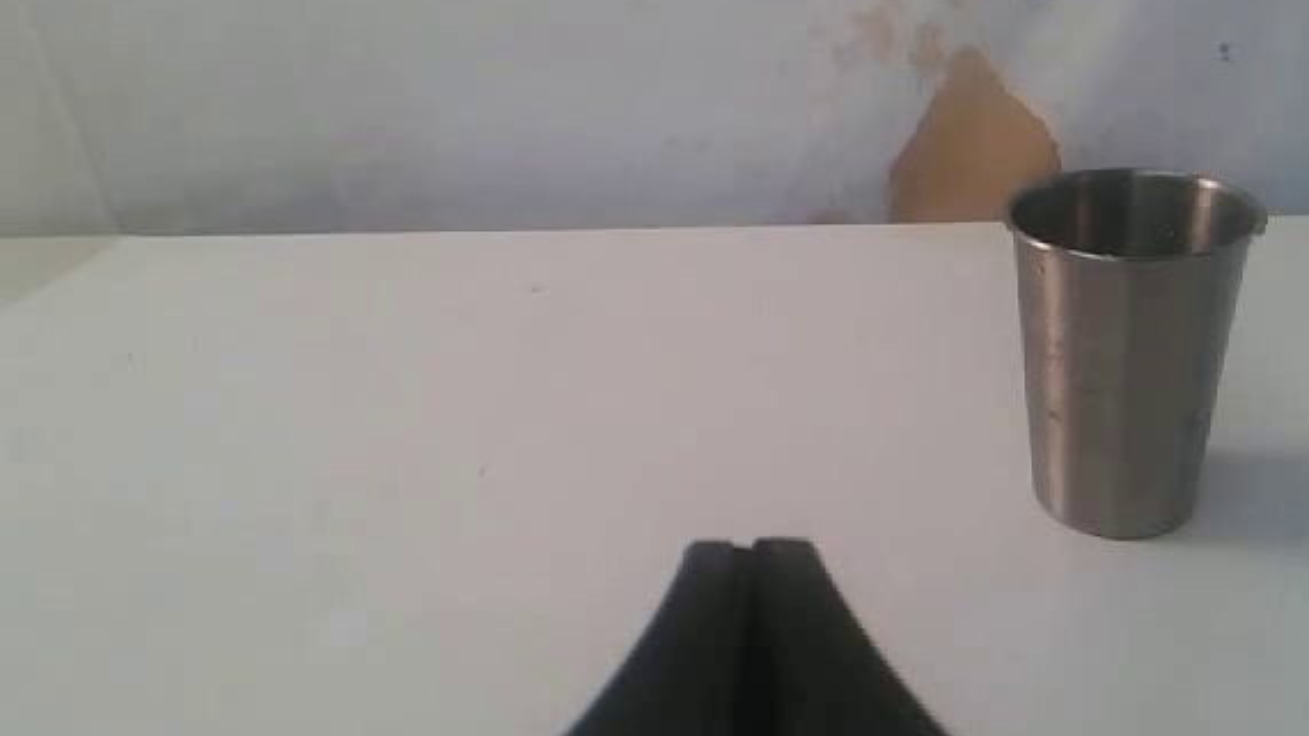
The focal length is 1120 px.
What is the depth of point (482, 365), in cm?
59.1
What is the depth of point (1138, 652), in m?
0.38
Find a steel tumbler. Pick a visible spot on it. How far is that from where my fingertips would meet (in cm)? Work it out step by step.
Where the fingertips would meet: pixel (745, 603), depth ≈ 12.0 cm
Steel tumbler: pixel (1129, 354), depth ≈ 38.9 cm
Forward = object depth − fingertip depth = 38.9 − 12.0 = 26.9 cm
Right of the fingertips ≈ 13.5 cm
Down from the fingertips ≈ -1.4 cm
Distance = √(forward² + right² + down²) = √(26.9² + 13.5² + (-1.4)²) = 30.1 cm
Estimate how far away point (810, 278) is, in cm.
66.4
